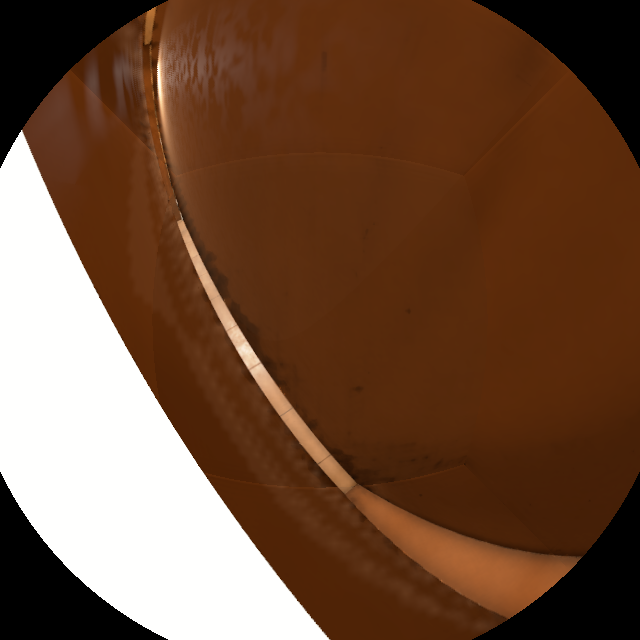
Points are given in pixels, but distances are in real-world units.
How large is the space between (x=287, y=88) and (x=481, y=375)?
172 mm

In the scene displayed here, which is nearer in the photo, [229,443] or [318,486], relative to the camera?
[229,443]

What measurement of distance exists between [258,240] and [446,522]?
18.77 inches

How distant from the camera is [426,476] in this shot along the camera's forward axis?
0.533ft

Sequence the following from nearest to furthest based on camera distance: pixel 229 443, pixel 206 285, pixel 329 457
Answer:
pixel 229 443, pixel 329 457, pixel 206 285

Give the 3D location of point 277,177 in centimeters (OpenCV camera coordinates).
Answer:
(-2.9, -9.7, 12.1)

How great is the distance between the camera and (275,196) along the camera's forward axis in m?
0.14

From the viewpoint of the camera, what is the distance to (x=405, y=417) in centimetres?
14.4

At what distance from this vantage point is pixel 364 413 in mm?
212

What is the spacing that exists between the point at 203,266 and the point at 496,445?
1.85 meters

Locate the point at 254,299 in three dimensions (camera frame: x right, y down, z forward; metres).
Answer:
(-0.120, -0.038, 0.378)

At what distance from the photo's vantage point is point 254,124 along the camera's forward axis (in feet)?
0.34

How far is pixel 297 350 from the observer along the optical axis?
0.30m

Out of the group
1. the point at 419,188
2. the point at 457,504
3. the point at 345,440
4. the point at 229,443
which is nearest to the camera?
the point at 229,443

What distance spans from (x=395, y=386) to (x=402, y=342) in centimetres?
4.4

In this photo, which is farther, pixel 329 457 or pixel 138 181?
pixel 329 457

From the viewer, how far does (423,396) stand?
0.374 feet

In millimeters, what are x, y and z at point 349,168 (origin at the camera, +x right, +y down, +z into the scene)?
(13, -66, 76)

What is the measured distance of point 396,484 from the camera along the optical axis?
0.27m

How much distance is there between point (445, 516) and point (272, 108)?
0.47 m

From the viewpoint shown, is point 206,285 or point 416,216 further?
point 206,285

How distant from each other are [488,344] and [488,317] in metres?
0.01

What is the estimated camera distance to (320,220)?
0.11m
